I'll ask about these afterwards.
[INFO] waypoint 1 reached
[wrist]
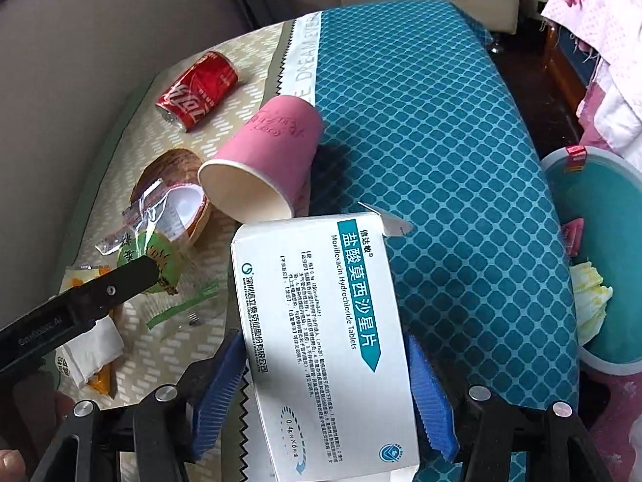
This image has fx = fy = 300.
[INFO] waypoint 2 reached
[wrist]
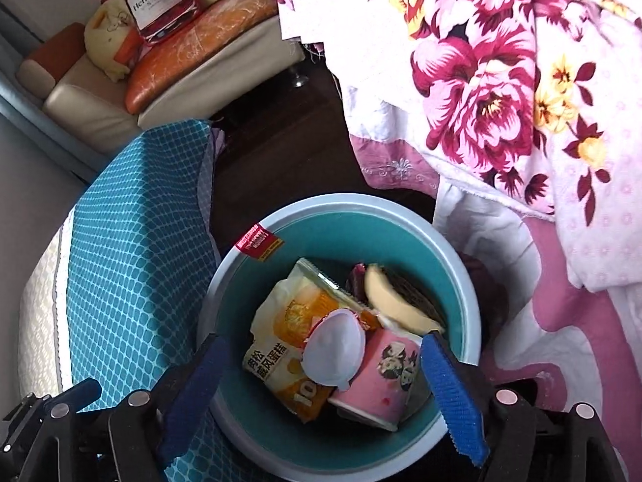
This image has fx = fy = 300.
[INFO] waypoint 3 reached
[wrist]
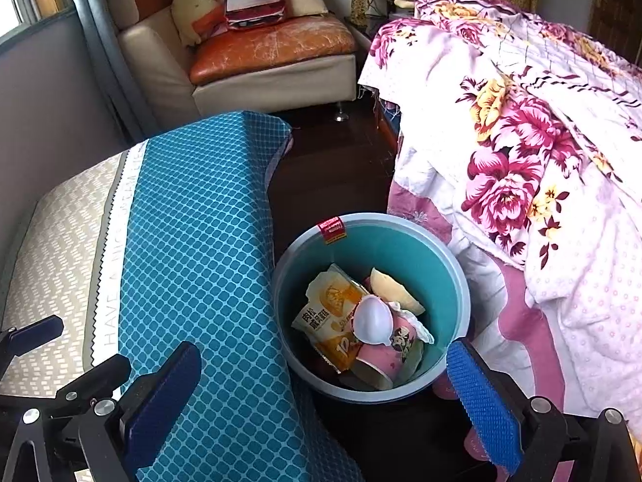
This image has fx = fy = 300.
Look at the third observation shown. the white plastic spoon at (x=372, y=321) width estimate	5.2 cm
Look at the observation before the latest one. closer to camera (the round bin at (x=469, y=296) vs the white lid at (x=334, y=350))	the round bin
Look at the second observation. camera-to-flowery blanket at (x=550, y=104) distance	11.8 cm
